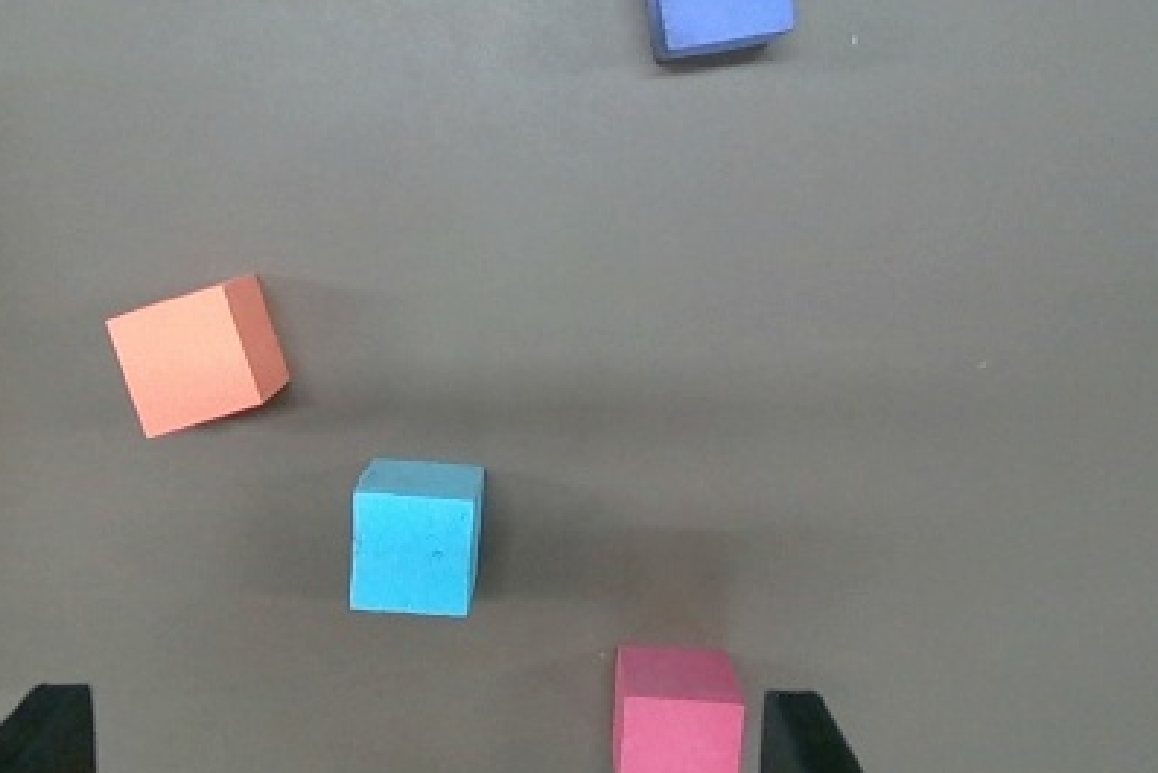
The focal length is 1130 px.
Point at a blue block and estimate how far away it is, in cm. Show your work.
Position in the image: (415, 509)
Endpoints: (410, 610), (422, 462)
Span in pixels = sqrt((422 - 410)^2 + (610 - 462)^2) = 148 px
Physical span: about 7.3 cm
Depth = focal length * physical span / span in pixels = 1130 * 7.3 / 148 = 55.7 cm
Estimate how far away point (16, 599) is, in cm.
62.0
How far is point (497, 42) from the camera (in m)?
0.570
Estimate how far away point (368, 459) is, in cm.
60.2
